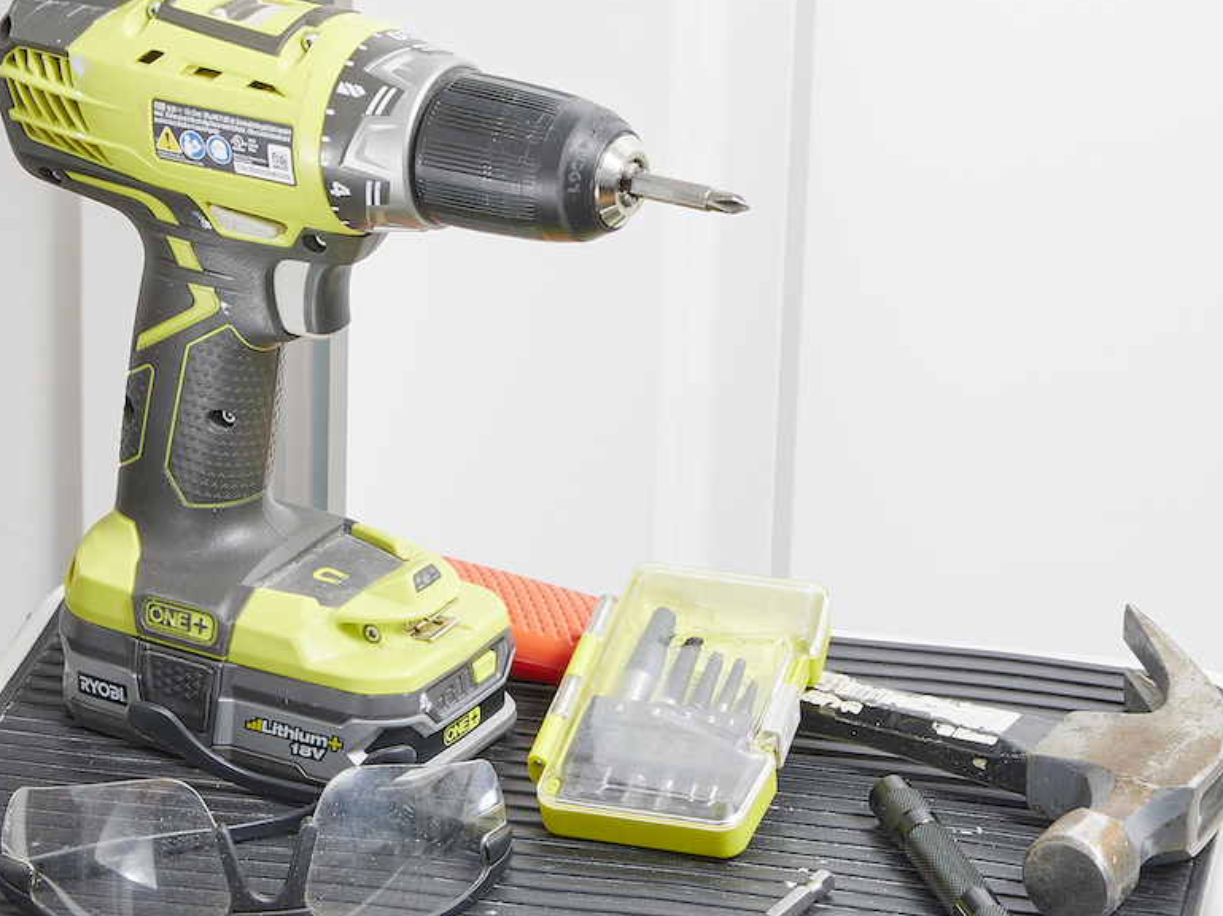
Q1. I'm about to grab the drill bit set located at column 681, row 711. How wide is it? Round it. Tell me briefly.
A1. Probably around 7cm.

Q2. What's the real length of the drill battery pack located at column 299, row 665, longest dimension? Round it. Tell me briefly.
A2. It comes to about 13cm.

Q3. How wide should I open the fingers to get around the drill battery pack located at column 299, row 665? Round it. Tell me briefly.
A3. It's about 7cm across.

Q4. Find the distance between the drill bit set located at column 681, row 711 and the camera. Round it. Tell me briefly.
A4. The camera is 84cm from the drill bit set located at column 681, row 711.

